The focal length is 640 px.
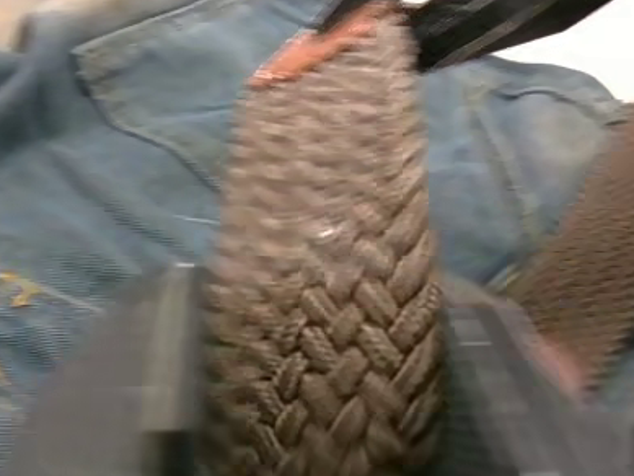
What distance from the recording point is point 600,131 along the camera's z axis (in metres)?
0.282

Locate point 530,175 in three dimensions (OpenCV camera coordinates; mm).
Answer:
(80, -24, 258)

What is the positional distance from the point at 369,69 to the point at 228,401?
0.057 metres

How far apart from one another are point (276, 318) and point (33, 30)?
25.8cm

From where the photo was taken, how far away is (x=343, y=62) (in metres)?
0.105

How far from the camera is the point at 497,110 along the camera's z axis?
1.005 ft

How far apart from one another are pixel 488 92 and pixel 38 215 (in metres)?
0.211

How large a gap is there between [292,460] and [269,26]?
0.313 meters

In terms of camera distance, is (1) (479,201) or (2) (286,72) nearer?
(2) (286,72)

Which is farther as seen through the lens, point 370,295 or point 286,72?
point 286,72

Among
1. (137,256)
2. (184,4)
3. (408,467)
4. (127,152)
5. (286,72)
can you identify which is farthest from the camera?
(184,4)

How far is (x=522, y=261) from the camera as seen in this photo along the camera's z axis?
0.222 m

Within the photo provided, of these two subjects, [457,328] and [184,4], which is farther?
[184,4]

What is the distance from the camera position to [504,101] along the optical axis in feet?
1.022

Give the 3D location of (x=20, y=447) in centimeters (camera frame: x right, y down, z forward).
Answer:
(-2.8, 2.0, 5.8)

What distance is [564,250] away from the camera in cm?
21.0

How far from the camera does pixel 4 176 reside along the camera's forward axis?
24.8 cm

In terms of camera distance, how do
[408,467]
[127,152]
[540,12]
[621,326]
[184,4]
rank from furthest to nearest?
[184,4] > [127,152] > [621,326] > [540,12] > [408,467]

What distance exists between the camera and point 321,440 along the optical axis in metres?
0.068

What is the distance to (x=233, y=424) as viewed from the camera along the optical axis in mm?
70

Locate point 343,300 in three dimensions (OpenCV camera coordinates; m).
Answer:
(0.003, 0.007, 0.074)

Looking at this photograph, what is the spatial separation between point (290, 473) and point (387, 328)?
0.019 m

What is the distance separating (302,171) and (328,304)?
0.82 inches
